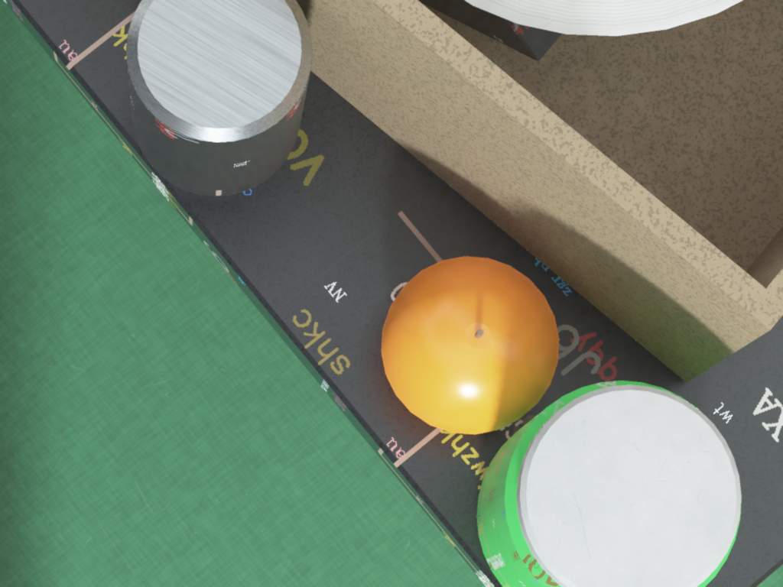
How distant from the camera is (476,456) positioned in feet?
3.80

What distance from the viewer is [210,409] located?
6.394 feet

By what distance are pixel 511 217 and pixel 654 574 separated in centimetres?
17.5

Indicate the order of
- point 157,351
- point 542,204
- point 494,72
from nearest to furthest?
1. point 494,72
2. point 542,204
3. point 157,351

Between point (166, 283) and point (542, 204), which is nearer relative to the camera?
point (542, 204)

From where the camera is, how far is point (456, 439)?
115.9 cm

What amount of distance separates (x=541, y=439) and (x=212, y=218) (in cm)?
19.7

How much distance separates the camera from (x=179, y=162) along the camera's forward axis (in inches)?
43.56

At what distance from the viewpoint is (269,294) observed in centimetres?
116.2

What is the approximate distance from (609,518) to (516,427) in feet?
0.45

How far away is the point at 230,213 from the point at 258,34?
13.0cm

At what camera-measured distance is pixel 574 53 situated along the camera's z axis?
1.18 meters

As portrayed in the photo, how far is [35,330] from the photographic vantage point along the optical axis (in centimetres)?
194.8

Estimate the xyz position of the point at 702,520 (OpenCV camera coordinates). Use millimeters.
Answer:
(108, 79, 1032)

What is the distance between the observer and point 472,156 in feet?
3.60

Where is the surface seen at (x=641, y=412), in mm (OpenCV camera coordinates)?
(87, 42, 1036)

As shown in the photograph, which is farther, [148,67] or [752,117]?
[752,117]
